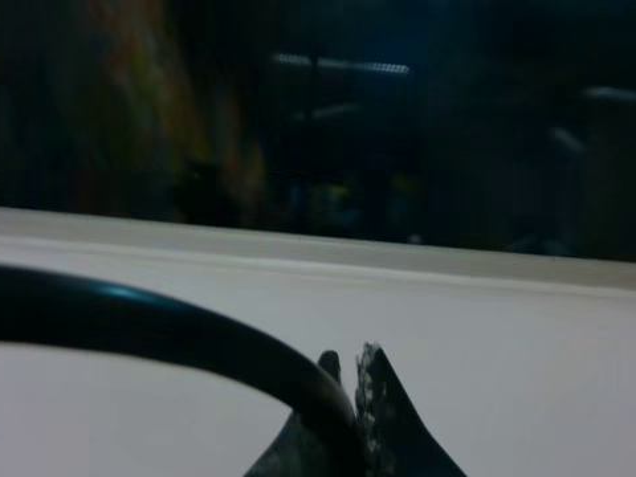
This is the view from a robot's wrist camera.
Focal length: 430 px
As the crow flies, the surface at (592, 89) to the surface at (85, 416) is 51.4 cm.
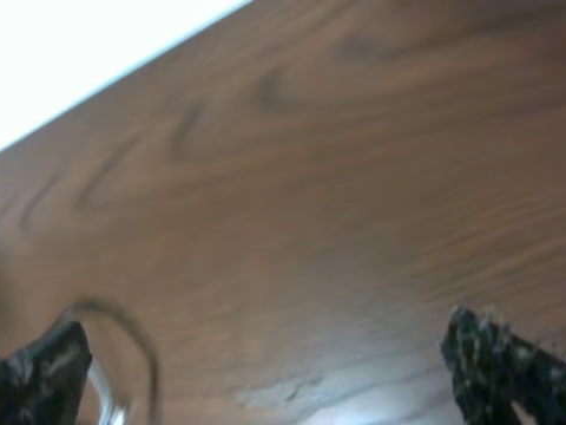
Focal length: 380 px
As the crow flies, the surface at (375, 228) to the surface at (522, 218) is 8.5 cm.
